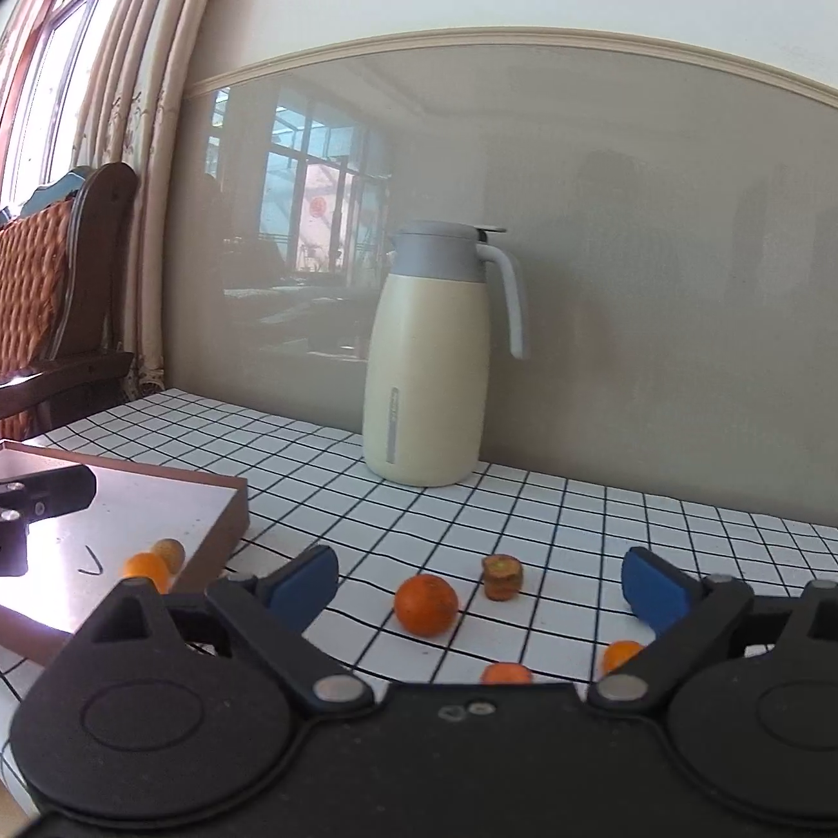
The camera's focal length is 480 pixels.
object width the orange fruit at (424, 601) - 4.0 cm
